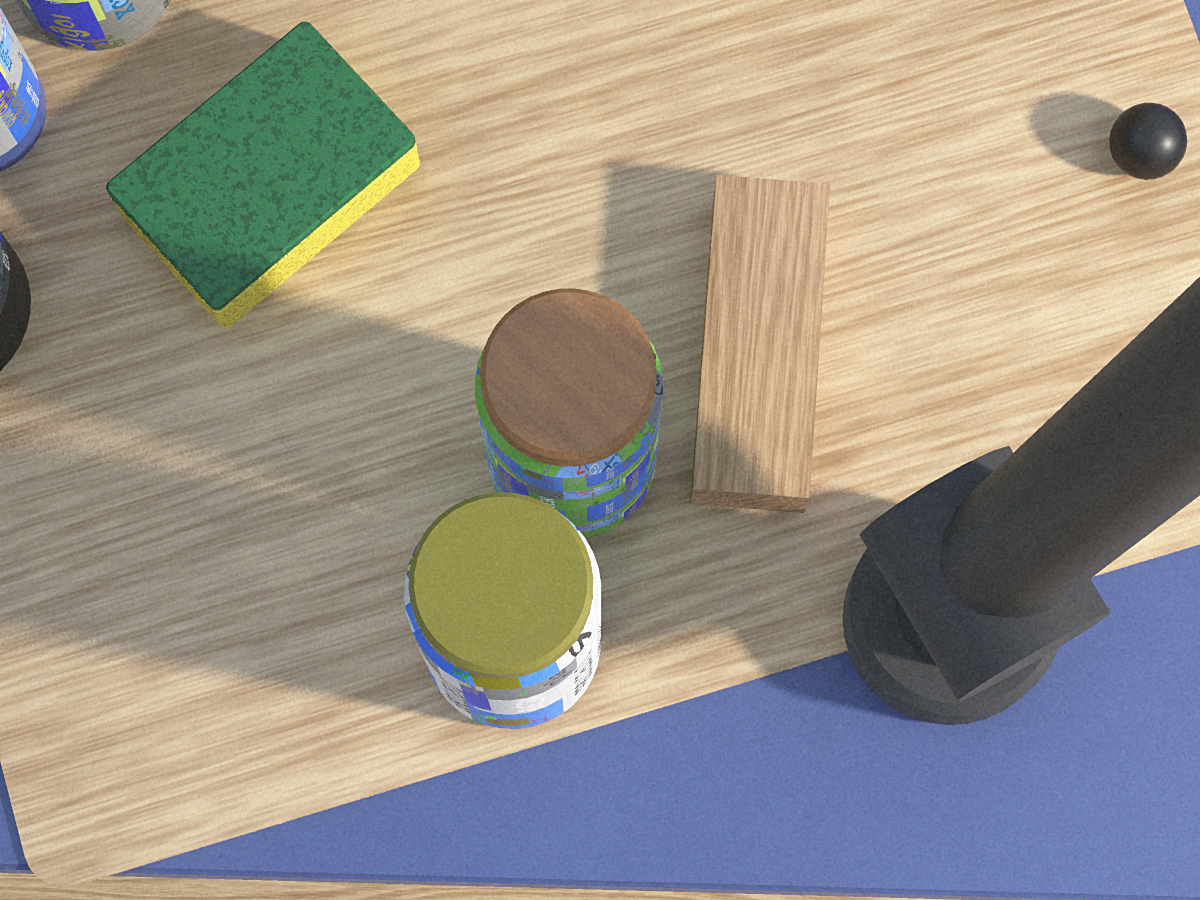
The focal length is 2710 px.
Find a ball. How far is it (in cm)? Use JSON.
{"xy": [1148, 141], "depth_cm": 105.5}
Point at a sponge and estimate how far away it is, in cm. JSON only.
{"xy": [265, 174], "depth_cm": 104.8}
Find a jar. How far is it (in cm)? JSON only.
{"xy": [506, 609], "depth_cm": 90.4}
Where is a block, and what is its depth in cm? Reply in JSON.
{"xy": [760, 344], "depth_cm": 103.7}
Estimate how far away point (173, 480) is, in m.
1.055
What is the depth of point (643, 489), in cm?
102.5
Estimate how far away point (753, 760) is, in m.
1.034
